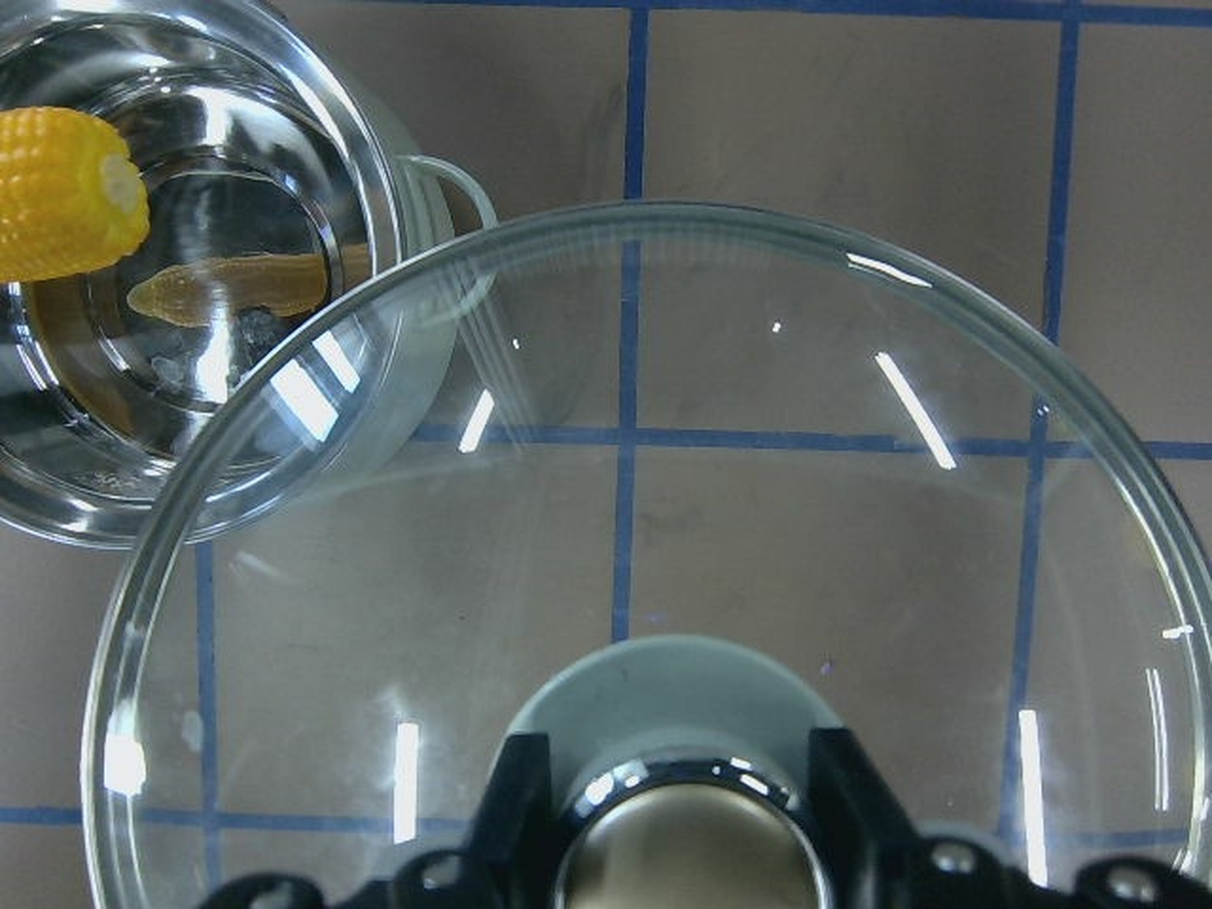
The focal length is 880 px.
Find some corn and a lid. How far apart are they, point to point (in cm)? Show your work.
Corn: at (72, 197), depth ~ 30.6 cm
Lid: at (754, 430), depth ~ 48.5 cm
Gap across the image ~ 27.9 cm
Depth gap = 48.5 - 30.6 = 17.9 cm
Straight-line distance = sqrt(gap across the image**2 + depth gap**2) = sqrt(27.9**2 + 17.9**2) = 33.1 cm
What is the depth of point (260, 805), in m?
0.47
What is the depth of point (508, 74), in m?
0.47
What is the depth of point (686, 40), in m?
0.47
